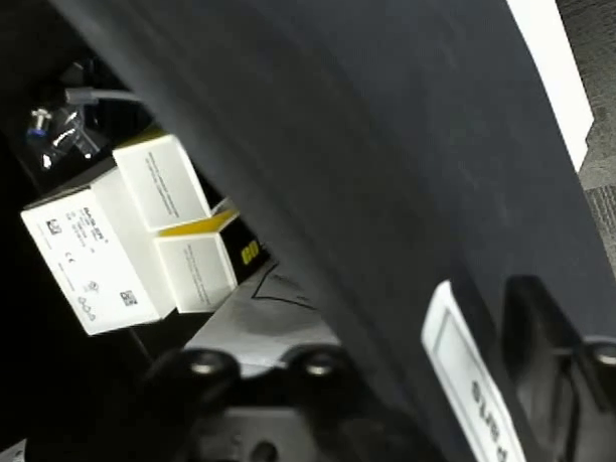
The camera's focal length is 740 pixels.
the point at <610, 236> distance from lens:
140cm
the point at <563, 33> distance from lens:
115cm
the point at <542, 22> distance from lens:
105cm
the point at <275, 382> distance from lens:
12cm
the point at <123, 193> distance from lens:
40cm
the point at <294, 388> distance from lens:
12cm
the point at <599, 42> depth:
126cm
